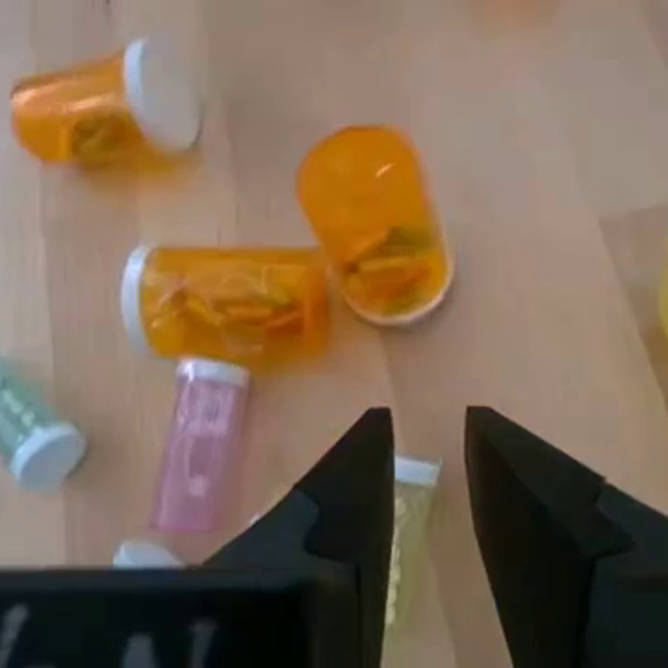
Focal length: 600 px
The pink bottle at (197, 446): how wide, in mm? 26 mm wide.
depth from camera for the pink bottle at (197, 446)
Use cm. 22.0 cm or so.
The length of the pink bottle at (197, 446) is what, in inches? It's 2.5 in long.
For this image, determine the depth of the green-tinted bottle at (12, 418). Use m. 0.228 m from the camera.
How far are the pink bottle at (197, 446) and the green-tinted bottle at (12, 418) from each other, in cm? The distance is about 7.4 cm.
